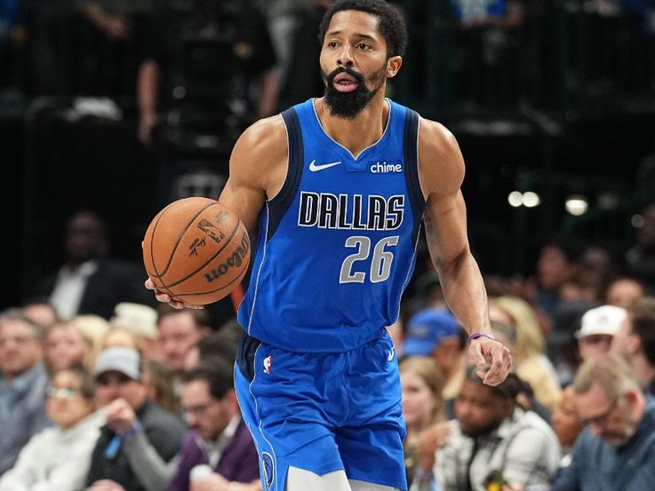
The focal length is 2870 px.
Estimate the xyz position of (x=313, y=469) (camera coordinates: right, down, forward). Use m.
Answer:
(-0.05, 0.75, 9.63)

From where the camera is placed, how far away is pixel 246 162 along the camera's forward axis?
32.6 feet

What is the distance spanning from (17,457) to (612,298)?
3834 millimetres

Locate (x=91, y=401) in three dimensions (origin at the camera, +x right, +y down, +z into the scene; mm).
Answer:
(-1329, 883, 16170)

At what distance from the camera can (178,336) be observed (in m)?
17.9

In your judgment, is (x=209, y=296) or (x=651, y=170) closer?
(x=209, y=296)

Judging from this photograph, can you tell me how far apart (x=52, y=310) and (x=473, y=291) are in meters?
10.6

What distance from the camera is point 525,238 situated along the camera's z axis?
78.7ft

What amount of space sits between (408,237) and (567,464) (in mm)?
3587

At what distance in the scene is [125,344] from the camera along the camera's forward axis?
1636 cm

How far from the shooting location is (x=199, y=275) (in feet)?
32.3

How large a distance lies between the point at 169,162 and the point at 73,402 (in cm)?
720

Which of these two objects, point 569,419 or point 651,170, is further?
point 651,170

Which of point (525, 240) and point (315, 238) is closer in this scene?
point (315, 238)

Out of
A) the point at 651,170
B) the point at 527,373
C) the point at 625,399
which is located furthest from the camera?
the point at 651,170

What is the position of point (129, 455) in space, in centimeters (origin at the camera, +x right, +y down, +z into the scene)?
(-104, 110, 1498)

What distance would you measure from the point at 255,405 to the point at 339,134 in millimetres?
1004

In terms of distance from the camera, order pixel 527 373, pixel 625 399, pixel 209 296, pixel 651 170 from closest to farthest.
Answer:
1. pixel 209 296
2. pixel 625 399
3. pixel 527 373
4. pixel 651 170

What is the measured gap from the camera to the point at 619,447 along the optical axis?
13.0m

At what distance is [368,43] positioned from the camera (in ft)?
33.0

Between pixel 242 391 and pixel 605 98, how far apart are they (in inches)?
533

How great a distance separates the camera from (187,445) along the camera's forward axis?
47.6ft

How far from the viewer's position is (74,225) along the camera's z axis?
73.0ft
